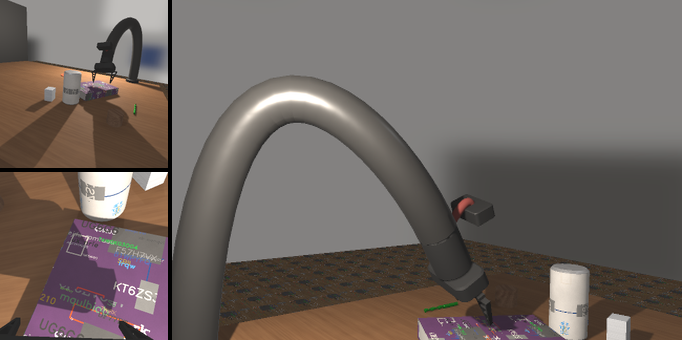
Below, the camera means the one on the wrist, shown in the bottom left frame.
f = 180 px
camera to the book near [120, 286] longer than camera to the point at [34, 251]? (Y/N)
N
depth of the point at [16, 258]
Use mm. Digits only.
244
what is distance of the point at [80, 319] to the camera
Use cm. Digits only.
17.2
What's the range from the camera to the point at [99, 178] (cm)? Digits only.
20.0
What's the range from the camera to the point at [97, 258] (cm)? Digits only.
20.3
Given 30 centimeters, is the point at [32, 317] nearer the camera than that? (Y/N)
Y
